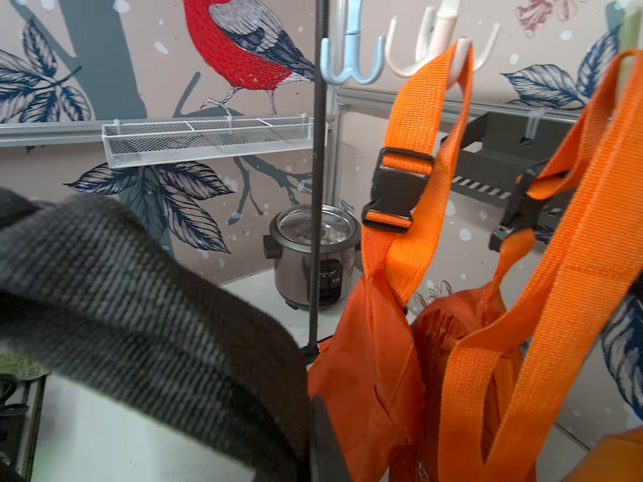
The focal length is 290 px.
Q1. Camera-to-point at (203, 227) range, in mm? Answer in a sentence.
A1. The distance from the camera to the point at (203, 227) is 723 millimeters.

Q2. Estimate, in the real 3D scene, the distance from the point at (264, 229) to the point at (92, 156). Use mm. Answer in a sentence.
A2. Between the point at (264, 229) and the point at (92, 156), the distance is 426 millimeters.

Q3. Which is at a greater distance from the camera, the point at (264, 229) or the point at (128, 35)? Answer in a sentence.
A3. Measured from the camera, the farther of the point at (264, 229) and the point at (128, 35) is the point at (264, 229).

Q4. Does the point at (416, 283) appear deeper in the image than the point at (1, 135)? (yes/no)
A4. no

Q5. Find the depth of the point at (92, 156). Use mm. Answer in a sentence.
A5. The point at (92, 156) lies at roughly 536 millimeters from the camera.

